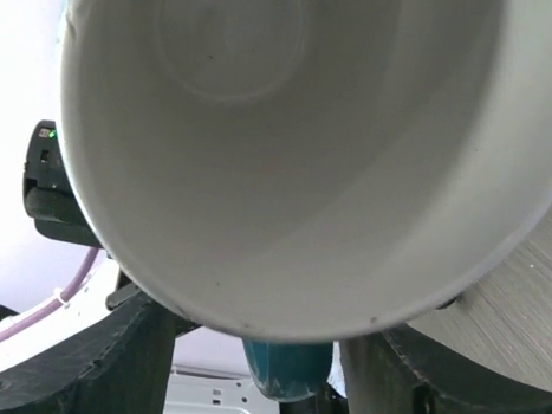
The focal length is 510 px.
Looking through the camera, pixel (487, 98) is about 10 cm away.
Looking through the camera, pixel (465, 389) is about 7 cm away.
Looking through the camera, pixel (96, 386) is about 7 cm away.
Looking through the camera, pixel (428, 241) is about 10 cm away.
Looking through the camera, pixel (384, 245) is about 10 cm away.
